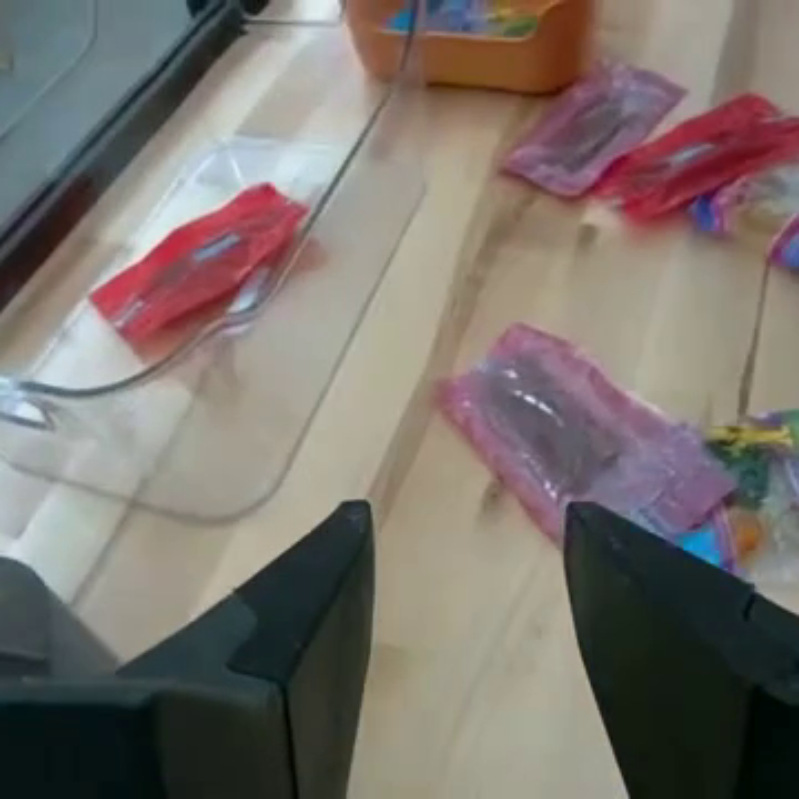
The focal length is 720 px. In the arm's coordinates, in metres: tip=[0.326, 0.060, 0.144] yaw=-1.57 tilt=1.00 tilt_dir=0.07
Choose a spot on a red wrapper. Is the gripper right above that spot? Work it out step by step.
Red wrapper: pixel (742, 136)
Going straight down, the gripper lands at: (494, 748)
Offset right in the image: about 0.148 m
Offset up in the image: about 0.278 m
Image right, in the arm's axes = (cos(yaw), sin(yaw)) = (cos(-1.57), sin(-1.57)) = (0.001, -1.000)
Image up, in the arm's axes = (-sin(yaw), cos(yaw)) = (1.000, 0.001)
Move = offset right * image right + offset up * image up = 0.148 * (0.001, -1.000) + 0.278 * (1.000, 0.001) = (0.278, -0.148) m
Target = tip + move = (0.326, 0.060) + (0.278, -0.148) = (0.604, -0.088) m
Length of the move = sqrt(0.278^2 + (-0.148)^2) = 0.315 m
Lined up (within 0.02 m)? 0.315 >= 0.02, so no
